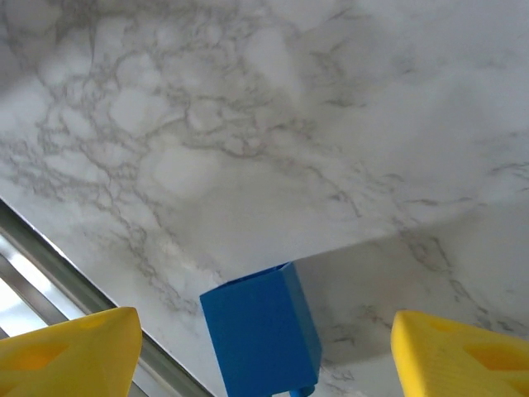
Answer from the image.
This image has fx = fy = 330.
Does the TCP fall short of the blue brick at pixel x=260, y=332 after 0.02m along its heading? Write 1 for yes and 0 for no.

0

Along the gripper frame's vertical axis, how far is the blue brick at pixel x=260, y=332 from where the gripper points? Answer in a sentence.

To bring the jaws onto the blue brick at pixel x=260, y=332 vertically in the wrist view, the gripper should travel 0.012m down.

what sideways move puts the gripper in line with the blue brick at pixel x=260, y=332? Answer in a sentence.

Measured left/right from the fingertips, the blue brick at pixel x=260, y=332 sits 0.002m to the left.

